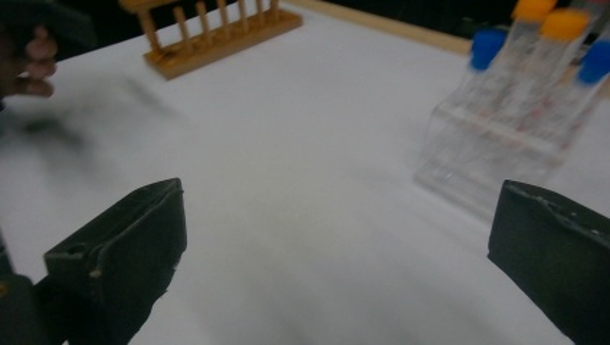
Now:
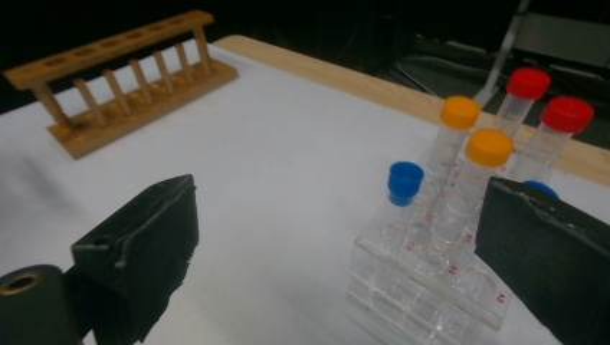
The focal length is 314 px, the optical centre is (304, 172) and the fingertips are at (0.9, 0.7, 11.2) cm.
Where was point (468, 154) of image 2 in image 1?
[543, 33]
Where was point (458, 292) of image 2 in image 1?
[530, 136]
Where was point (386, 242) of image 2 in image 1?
[463, 107]
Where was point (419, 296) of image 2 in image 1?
[489, 157]
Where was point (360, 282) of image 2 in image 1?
[431, 160]
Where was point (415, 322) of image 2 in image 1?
[483, 188]
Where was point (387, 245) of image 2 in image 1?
[464, 109]
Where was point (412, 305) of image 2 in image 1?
[481, 169]
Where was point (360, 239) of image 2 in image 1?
[440, 105]
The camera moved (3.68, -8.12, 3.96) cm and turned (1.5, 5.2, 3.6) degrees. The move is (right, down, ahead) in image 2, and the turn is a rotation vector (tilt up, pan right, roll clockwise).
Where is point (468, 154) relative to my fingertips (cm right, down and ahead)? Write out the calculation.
Same point in image 1: (543, 33)
Lens distortion: small
With the camera's turn undone = (543, 33) rotated by (-1.5, -5.2, -3.6) degrees = (490, 38)
Shift in y = 38 - 154 = -116 px
Pixels from centre = 38 - 172 = -134 px
Depth = (focal length * move down - pixels from centre * move ahead) / shift = (314 * (-8.12) - (-134) * 3.96) / (-116) = (-2549.68 - (-530.64)) / (-116) = -2019.04 / (-116) = 17.4 cm
Right of the camera = (x - centre x) * depth / focal length = (468 - 304) * 17.4 / 314 = 9.1 cm
Down from the camera = (y - centre y) * depth / focal length = (154 - 172) * 17.4 / 314 = -1.0 cm
Offset = (right, down, depth) - fingertips = (9.1, -1.0, 17.4) - (0.9, 0.7, 11.2) = (8.2, -1.7, 6.2) cm
Between the fingers? no
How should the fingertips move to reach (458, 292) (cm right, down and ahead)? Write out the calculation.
Same point in image 1: (530, 136)
Lens distortion: small
With the camera's turn undone = (530, 136) rotated by (-1.5, -5.2, -3.6) degrees = (486, 134)
Shift in y = 134 - 292 = -158 px
Pixels from centre = 134 - 172 = -38 px
Depth = (focal length * move down - pixels from centre * move ahead) / shift = (314 * (-8.12) - (-38) * 3.96) / (-158) = (-2549.68 - (-150.48)) / (-158) = -2399.2 / (-158) = 15.2 cm
Right of the camera = (x - centre x) * depth / focal length = (458 - 304) * 15.2 / 314 = 7.5 cm
Down from the camera = (y - centre y) * depth / focal length = (292 - 172) * 15.2 / 314 = 5.8 cm
Offset = (right, down, depth) - fingertips = (7.5, 5.8, 15.2) - (0.9, 0.7, 11.2) = (6.6, 5.1, 4.0) cm
Between the fingers? no
